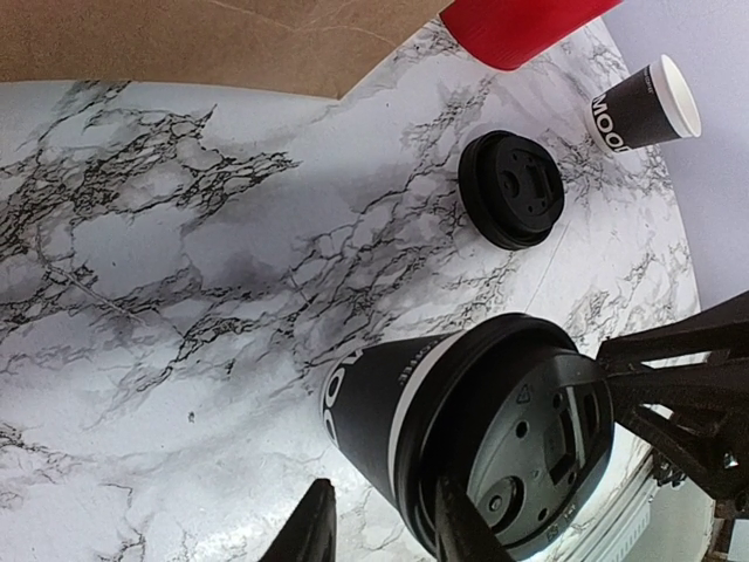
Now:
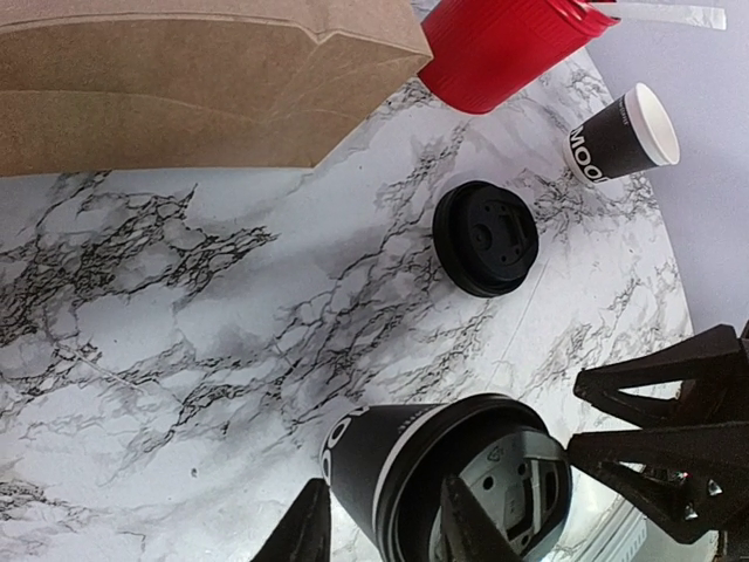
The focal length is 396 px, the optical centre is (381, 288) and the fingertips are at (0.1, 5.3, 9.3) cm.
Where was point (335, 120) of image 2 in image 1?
[370, 43]
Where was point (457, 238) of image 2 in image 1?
[484, 182]
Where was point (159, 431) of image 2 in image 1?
[156, 367]
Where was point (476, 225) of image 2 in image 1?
[504, 172]
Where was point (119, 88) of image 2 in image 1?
out of view
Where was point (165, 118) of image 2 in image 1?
[194, 19]
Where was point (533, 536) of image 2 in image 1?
[579, 472]
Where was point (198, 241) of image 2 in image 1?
[213, 162]
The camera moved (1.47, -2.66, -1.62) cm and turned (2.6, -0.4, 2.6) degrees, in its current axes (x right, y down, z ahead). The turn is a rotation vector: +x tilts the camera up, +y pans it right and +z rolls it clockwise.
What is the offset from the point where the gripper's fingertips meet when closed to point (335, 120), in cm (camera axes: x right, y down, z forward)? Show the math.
Same point in image 1: (370, 43)
Lens distortion: too large to triangulate
Depth ~ 19.1 cm
Right of the camera ~ -2.4 cm
Down from the camera ~ -8.7 cm
From the fingertips = (right, down, depth) - fingertips = (-2.4, -8.7, 19.1) - (0.1, 5.3, 9.3) = (-2.5, -14.0, 9.8) cm
Between the fingers? no
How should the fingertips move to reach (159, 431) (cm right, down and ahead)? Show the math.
Same point in image 1: (156, 367)
Lens distortion: too large to triangulate
Depth ~ 18.0 cm
Right of the camera ~ -11.9 cm
Down from the camera ~ 7.7 cm
From the fingertips = (right, down, depth) - fingertips = (-11.9, 7.7, 18.0) - (0.1, 5.3, 9.3) = (-12.0, 2.4, 8.7) cm
Between the fingers? no
